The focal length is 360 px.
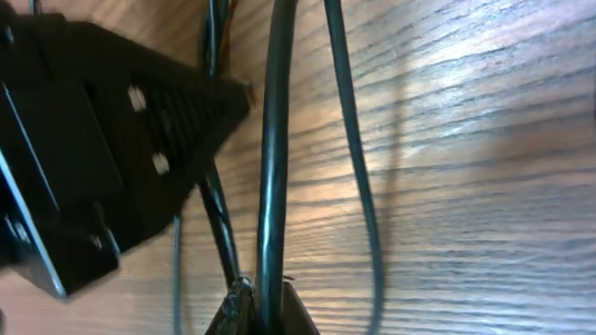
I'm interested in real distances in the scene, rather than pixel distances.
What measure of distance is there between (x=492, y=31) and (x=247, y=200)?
4.88 inches

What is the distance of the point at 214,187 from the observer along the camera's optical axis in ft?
0.601

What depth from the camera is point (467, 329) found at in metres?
0.143

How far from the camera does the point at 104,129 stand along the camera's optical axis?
9.6 cm

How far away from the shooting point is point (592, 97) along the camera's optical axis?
114mm

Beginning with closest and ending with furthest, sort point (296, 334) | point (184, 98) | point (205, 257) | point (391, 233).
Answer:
point (296, 334)
point (184, 98)
point (391, 233)
point (205, 257)

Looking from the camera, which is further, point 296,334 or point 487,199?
point 487,199

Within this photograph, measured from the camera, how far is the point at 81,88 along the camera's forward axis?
92 millimetres

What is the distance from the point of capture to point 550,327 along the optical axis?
0.425 feet

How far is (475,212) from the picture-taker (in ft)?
0.441

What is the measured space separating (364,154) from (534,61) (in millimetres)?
63

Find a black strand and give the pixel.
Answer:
(270, 168)

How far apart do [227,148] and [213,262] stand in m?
0.067

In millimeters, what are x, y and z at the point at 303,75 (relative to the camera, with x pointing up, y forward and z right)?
(40, 156, 2)

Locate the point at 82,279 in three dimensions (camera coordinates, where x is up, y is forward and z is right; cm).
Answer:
(-2.8, 8.6, -5.4)

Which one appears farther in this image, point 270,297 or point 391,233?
point 391,233

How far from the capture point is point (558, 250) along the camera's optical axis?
12.5cm

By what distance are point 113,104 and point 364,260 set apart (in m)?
0.116
